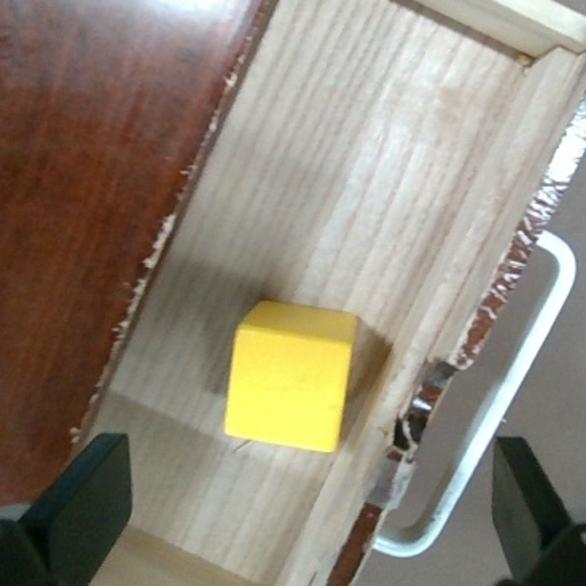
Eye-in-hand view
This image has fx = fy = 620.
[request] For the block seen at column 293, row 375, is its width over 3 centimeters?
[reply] Yes.
